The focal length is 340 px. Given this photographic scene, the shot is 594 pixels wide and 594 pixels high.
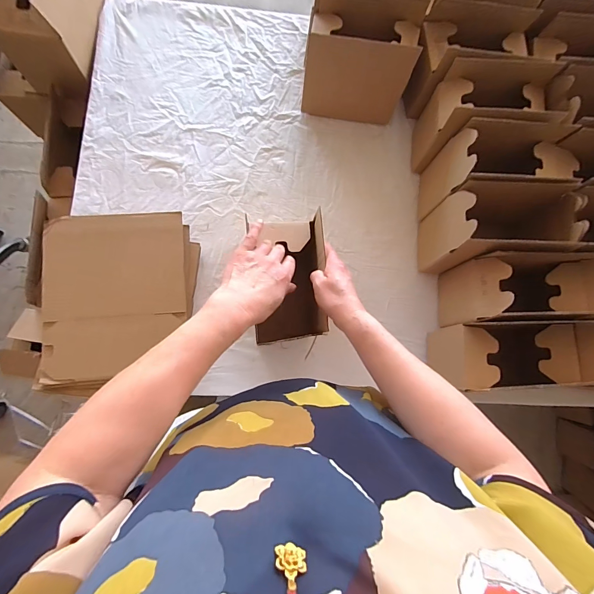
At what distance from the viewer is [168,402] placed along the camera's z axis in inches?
12.83

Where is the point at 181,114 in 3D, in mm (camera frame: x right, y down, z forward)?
(-241, -382, 703)

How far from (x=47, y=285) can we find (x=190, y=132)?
0.40 m

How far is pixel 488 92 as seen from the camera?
1.968ft

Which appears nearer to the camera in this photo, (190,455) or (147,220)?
(190,455)

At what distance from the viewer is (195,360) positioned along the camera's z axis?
344 mm

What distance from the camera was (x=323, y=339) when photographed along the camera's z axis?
0.66m

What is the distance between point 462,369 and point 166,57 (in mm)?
848

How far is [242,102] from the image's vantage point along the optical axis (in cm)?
71.8

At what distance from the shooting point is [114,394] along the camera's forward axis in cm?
30.3

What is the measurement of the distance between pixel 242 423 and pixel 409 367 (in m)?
0.19

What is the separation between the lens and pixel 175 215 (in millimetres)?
623

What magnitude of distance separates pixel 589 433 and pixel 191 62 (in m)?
1.70

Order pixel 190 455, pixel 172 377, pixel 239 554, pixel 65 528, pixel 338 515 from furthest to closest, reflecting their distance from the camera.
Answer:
pixel 172 377
pixel 190 455
pixel 65 528
pixel 338 515
pixel 239 554

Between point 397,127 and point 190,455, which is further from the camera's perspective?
point 397,127

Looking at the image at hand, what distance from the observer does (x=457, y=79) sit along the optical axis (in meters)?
0.59

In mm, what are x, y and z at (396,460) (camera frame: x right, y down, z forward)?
(87, 143, 301)

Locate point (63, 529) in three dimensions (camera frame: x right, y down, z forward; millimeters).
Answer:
(-157, 157, 231)

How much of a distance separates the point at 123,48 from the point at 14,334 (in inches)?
24.58

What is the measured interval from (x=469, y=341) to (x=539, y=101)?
46.5 cm

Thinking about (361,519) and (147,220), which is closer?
(361,519)

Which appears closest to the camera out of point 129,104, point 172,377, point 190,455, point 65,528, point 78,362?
point 65,528

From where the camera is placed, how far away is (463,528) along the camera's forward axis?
229 millimetres
